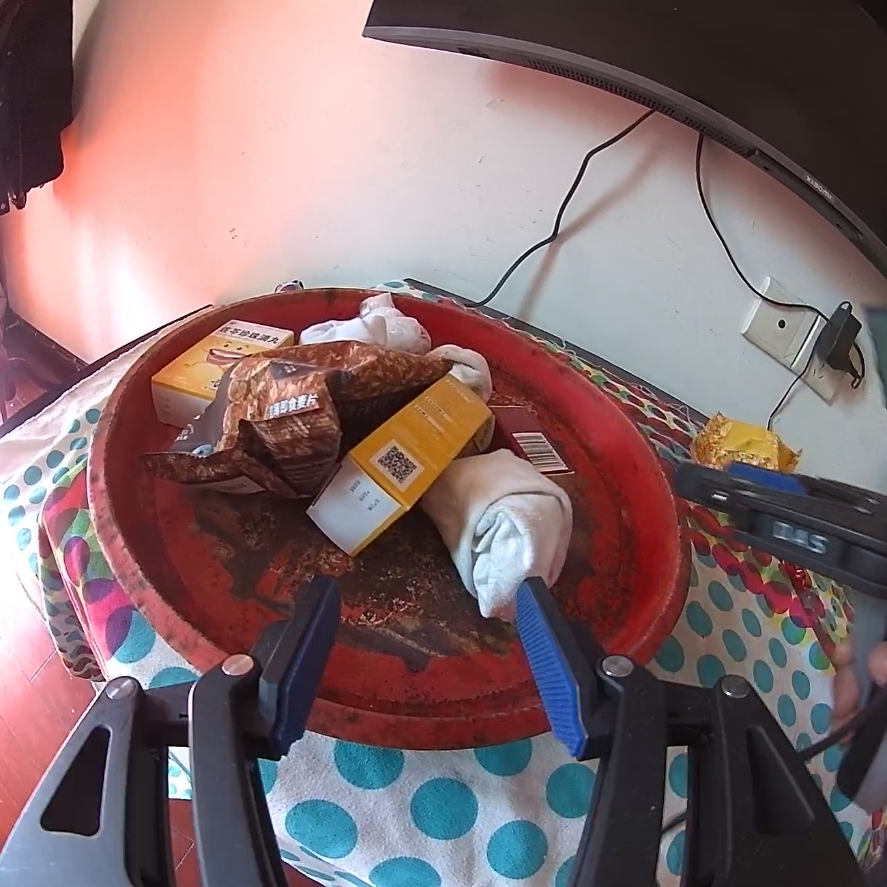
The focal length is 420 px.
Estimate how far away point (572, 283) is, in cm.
44.4
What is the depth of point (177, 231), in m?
0.596
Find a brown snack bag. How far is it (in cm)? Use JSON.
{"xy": [284, 417], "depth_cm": 12.6}
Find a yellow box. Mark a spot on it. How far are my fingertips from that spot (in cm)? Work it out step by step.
Where the fingertips would meet: at (426, 579), depth ≈ 13.1 cm
Yellow box: at (394, 466), depth ≈ 15.7 cm
Forward = object depth − fingertip depth = 15.7 − 13.1 = 2.6 cm
Right of the fingertips ≈ -1.2 cm
Down from the fingertips ≈ -3.6 cm
Distance = √(forward² + right² + down²) = √(2.6² + (-1.2)² + (-3.6)²) = 4.6 cm
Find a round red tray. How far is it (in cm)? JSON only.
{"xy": [420, 673], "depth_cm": 15.1}
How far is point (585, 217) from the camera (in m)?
0.392
